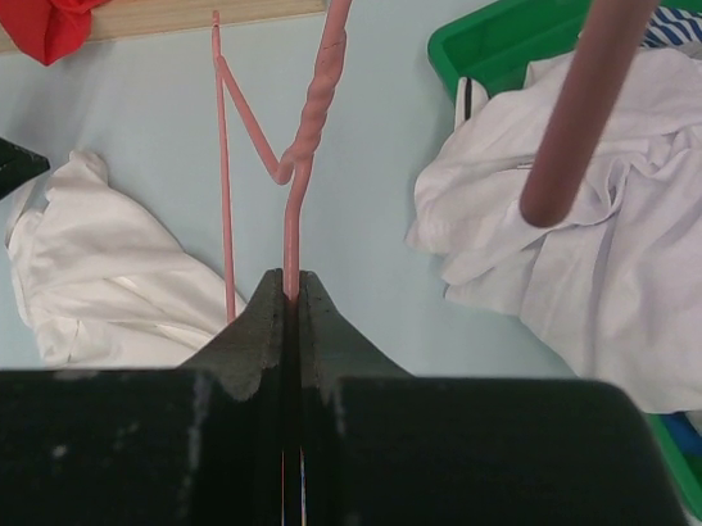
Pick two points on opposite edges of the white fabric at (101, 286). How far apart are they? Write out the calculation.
True size: about 15.6 cm
Opposite edges: (40, 348), (161, 226)
Apparent size = sqrt((161 - 40)^2 + (348 - 226)^2) = 172 px
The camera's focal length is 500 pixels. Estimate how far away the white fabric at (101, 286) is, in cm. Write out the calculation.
Depth = focal length * true size / apparent size = 500 * 15.6 / 172 = 45.3 cm
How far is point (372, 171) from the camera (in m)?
0.439
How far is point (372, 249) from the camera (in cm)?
42.2
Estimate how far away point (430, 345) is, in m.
0.394
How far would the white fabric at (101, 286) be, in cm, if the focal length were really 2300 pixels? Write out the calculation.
Depth = focal length * true size / apparent size = 2300 * 15.6 / 172 = 208.6 cm
